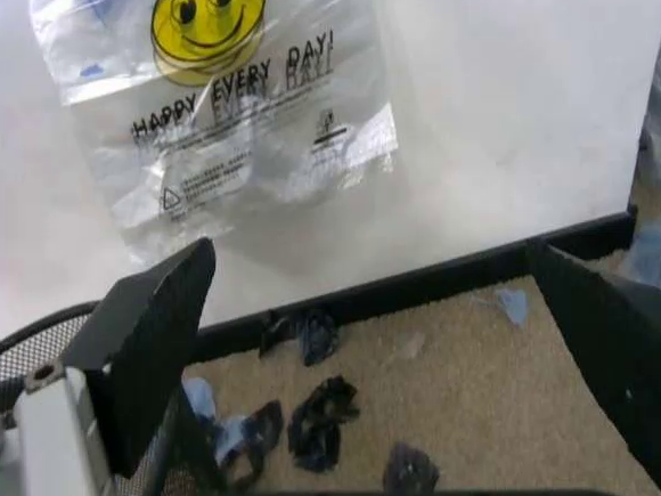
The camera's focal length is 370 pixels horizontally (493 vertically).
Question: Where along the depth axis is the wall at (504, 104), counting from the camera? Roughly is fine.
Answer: 18 inches.

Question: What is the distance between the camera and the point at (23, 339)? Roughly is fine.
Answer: 11 inches.

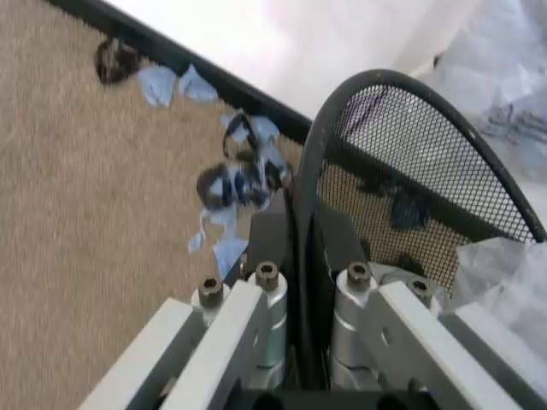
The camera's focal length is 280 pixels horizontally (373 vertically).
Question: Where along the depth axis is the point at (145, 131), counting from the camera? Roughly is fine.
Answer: 17 inches.

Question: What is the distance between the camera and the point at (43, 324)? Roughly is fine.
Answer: 13 inches.

